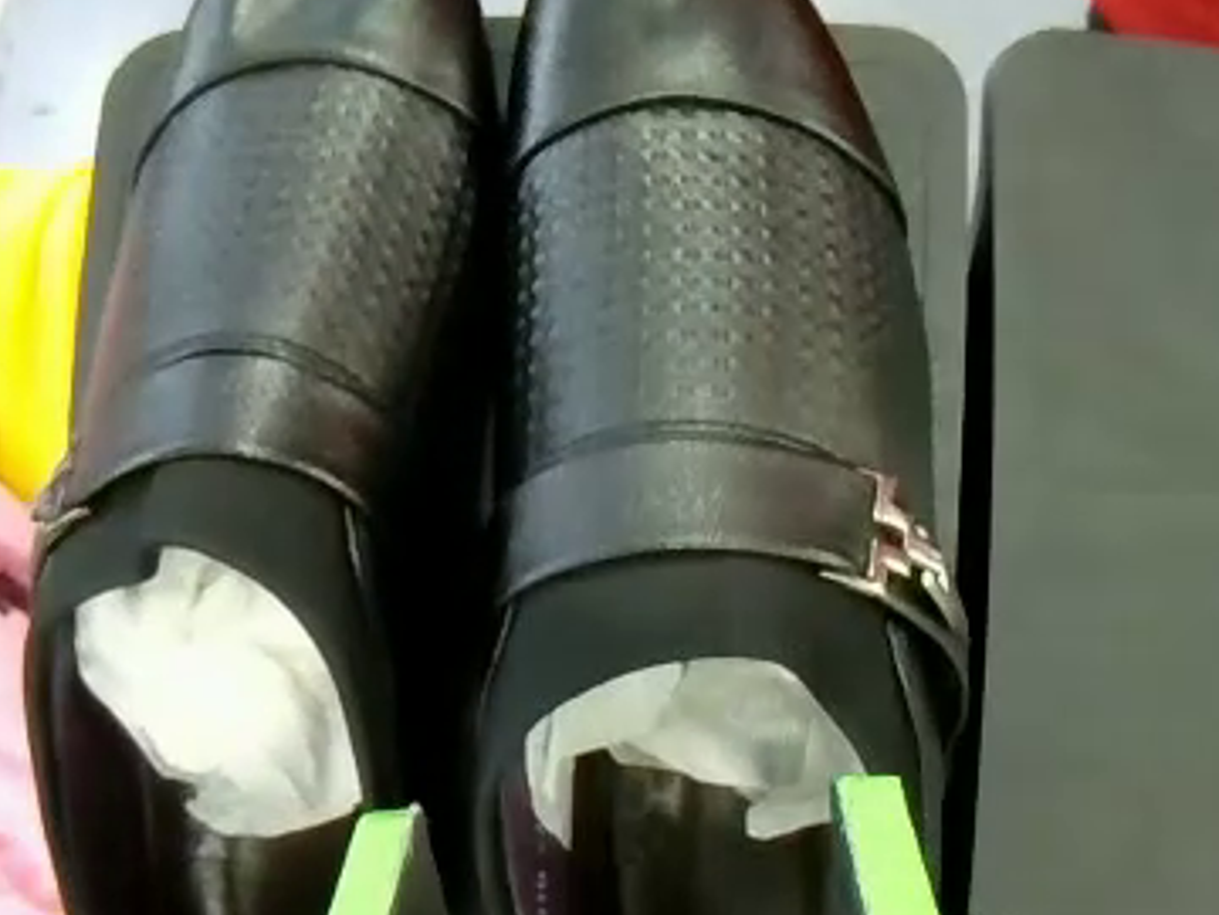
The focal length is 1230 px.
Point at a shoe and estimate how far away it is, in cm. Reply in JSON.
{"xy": [733, 611], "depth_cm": 17.8}
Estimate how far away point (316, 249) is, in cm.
21.1
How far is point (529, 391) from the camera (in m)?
0.21
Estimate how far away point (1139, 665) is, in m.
0.27
